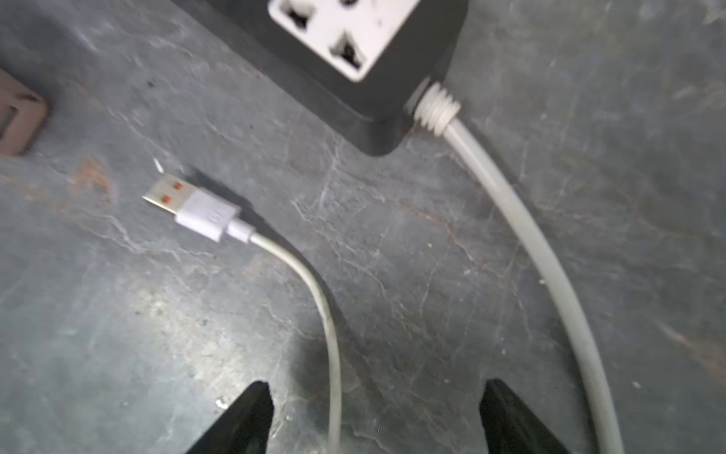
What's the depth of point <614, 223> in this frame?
0.108 meters.
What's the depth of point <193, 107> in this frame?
0.120 meters.
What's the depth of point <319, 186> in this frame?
0.115 meters.
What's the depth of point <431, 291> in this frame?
0.111 meters.
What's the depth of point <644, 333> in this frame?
0.105 meters.
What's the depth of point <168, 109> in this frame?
0.121 meters.
